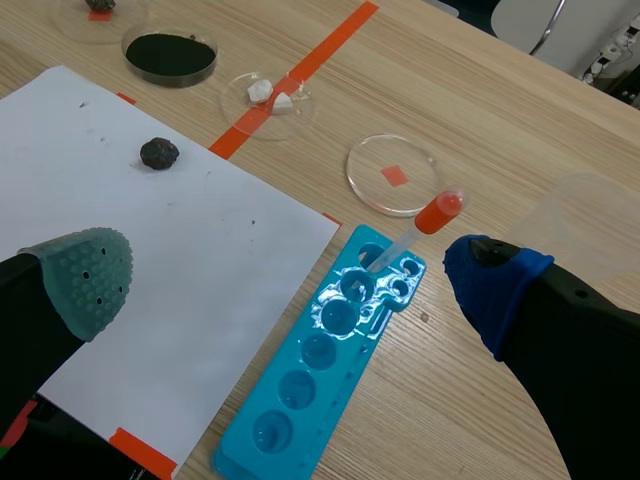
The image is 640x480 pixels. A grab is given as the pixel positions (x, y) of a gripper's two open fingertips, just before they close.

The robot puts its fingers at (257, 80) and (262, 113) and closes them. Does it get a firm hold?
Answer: Yes

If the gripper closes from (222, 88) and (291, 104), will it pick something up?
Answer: No

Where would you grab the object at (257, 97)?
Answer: [[254, 117], [266, 76]]

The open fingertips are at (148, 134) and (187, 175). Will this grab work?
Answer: Yes

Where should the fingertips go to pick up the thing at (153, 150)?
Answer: [[132, 161], [188, 153]]

